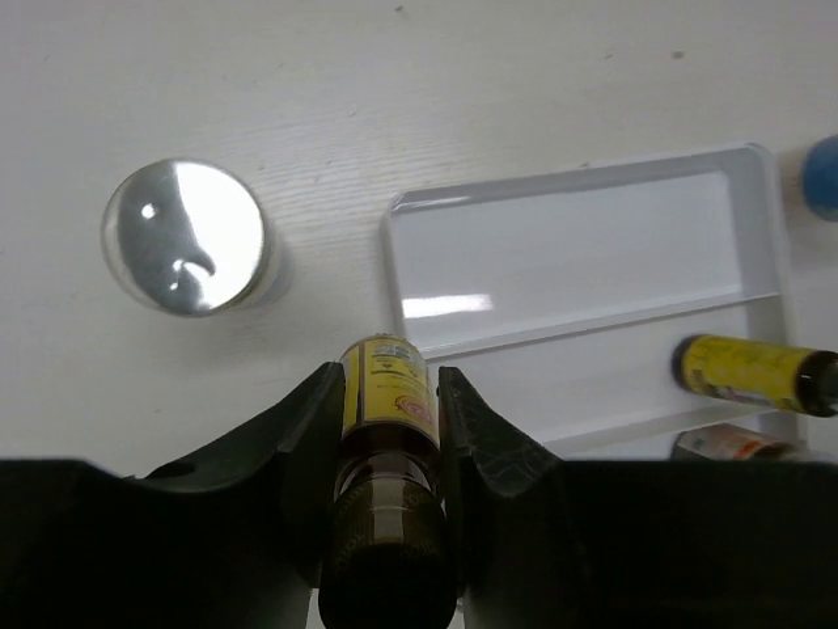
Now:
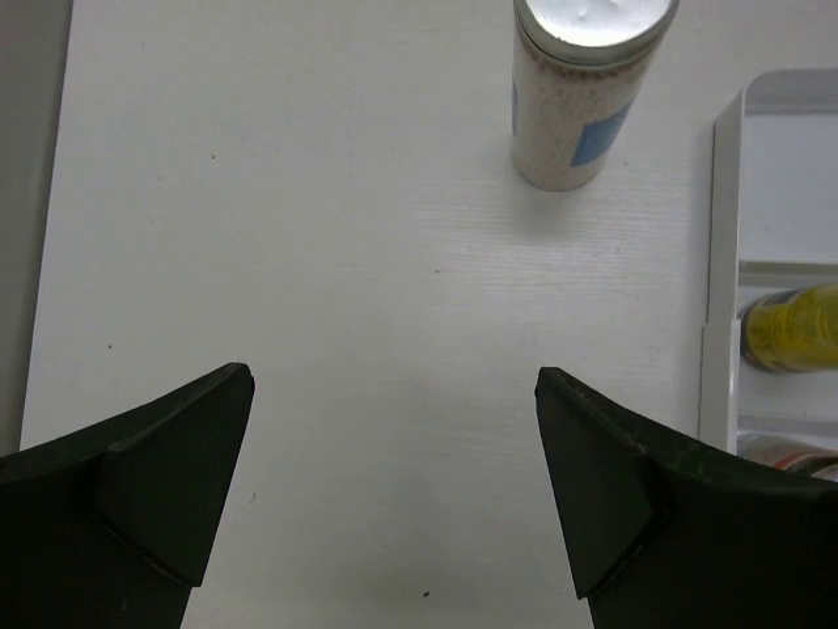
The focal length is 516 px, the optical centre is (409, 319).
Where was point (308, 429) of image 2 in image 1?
hidden
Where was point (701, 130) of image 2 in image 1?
[372, 229]
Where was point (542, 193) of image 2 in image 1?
[243, 313]
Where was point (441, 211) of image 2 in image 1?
[147, 350]
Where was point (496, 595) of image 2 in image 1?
out of view
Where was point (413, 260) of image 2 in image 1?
[130, 405]
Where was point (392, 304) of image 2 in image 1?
[120, 454]
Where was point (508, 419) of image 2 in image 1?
hidden
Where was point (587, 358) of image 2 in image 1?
hidden
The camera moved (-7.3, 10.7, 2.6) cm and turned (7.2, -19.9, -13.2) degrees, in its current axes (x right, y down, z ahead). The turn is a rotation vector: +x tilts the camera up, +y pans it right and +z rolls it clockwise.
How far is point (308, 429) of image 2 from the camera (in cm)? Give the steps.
In image 1: hidden, so can't triangulate
Depth ≈ 33.7 cm
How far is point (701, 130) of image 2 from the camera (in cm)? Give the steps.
In image 1: (372, 229)
Lens distortion: small
Without the rotation = (372, 229) rotated by (-7.2, 19.9, 13.2) degrees = (568, 307)
Shift in y = 307 - 130 = 177 px
Pixels from centre = 307 - 319 = -12 px
Depth = (focal length * move down - pixels from centre * move ahead) / shift = (516 * 10.7 - (-12) * 2.6) / 177 = (5521.2 - (-31.2)) / 177 = 5552.4 / 177 = 31.4 cm
